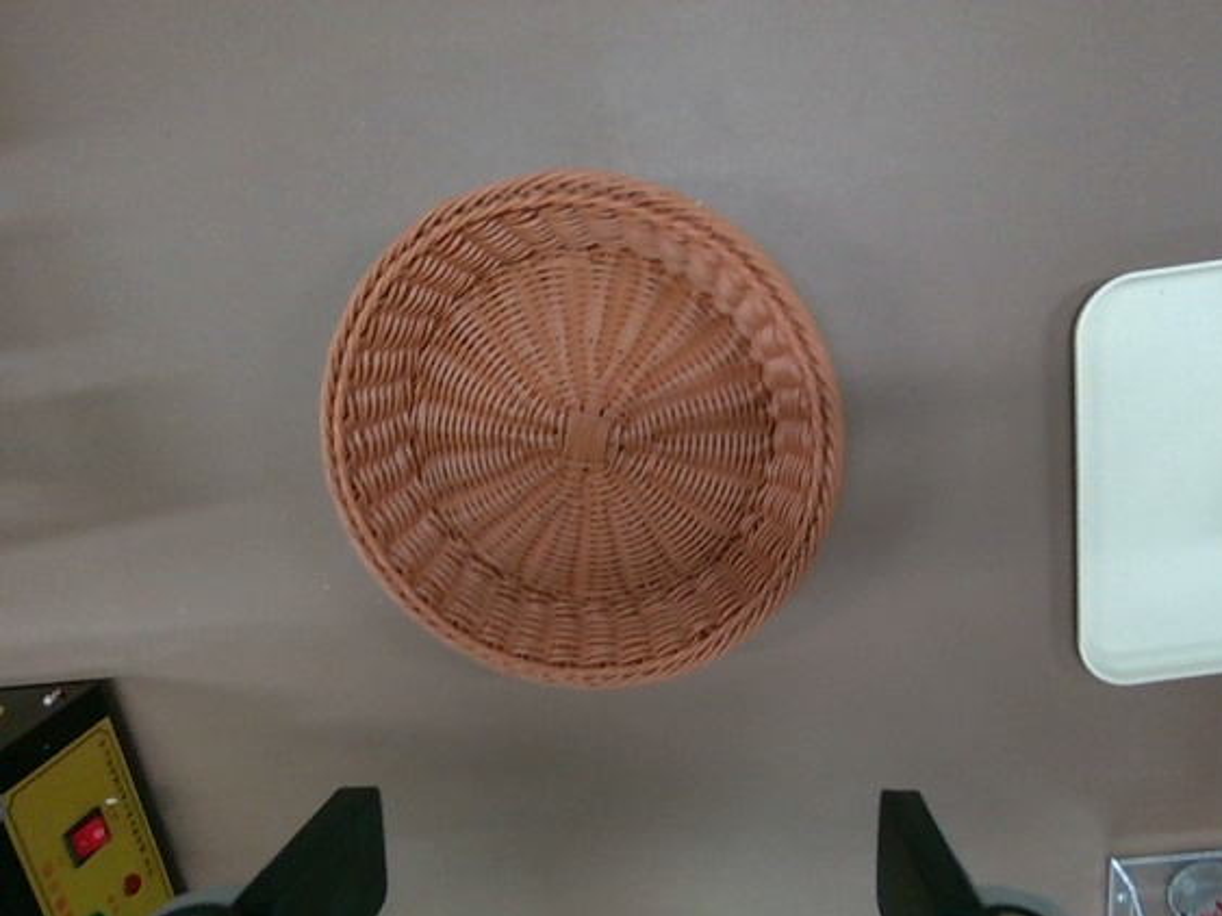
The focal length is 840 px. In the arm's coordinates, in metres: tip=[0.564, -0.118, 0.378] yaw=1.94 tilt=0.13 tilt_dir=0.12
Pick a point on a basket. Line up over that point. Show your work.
Basket: pixel (580, 430)
Where the gripper would land: (694, 448)
Offset right in the picture ≈ -0.068 m
Offset up in the picture ≈ 0.011 m
Picture right, in the arm's axes = (cos(yaw), sin(yaw)) = (cos(1.94), sin(1.94)) = (-0.361, 0.933)
Picture up, in the arm's axes = (-sin(yaw), cos(yaw)) = (-0.933, -0.361)
Move = offset right × picture right + offset up × picture up = -0.068 × (-0.361, 0.933) + 0.011 × (-0.933, -0.361) = (0.014, -0.067) m
Target = tip + move = (0.564, -0.118) + (0.014, -0.067) = (0.578, -0.185) m
Distance to move = √(0.014² + (-0.067)²) = 0.068 m
Lined up already (within 0.02 m)? 0.068 ≥ 0.02, so no
